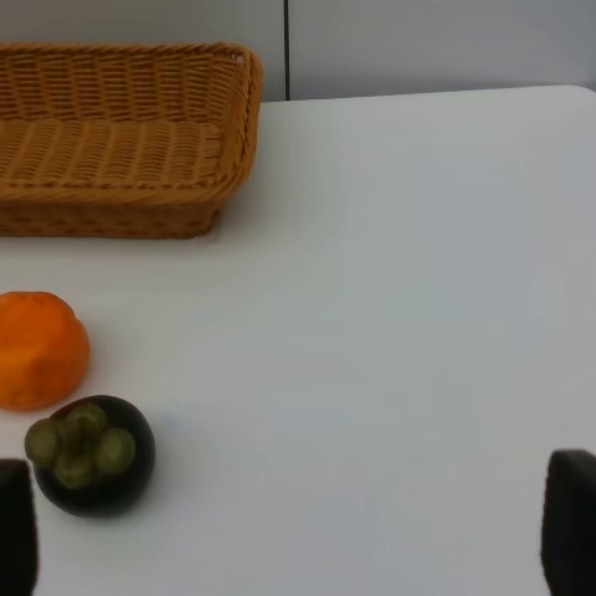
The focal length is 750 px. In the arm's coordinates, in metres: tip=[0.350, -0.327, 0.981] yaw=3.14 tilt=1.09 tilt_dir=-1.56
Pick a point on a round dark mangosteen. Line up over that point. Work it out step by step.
Round dark mangosteen: pixel (93, 455)
Going straight down, the gripper lands: below the picture
Gap right in the picture ≈ -0.098 m
Gap up in the picture ≈ 0.131 m
Picture right, in the arm's axes = (cos(yaw), sin(yaw)) = (cos(3.14), sin(3.14)) = (-1.000, 0.002)
Picture up, in the arm's axes = (-sin(yaw), cos(yaw)) = (-0.002, -1.000)
Move = gap right · picture right + gap up · picture up = -0.098 · (-1.000, 0.002) + 0.131 · (-0.002, -1.000) = (0.098, -0.131) m
Goal = tip + move = (0.350, -0.327) + (0.098, -0.131) = (0.448, -0.458) m
Length of the move = √(0.098² + (-0.131)²) = 0.164 m
Lined up before the move (within 0.02 m)? 0.164 ≥ 0.02, so no
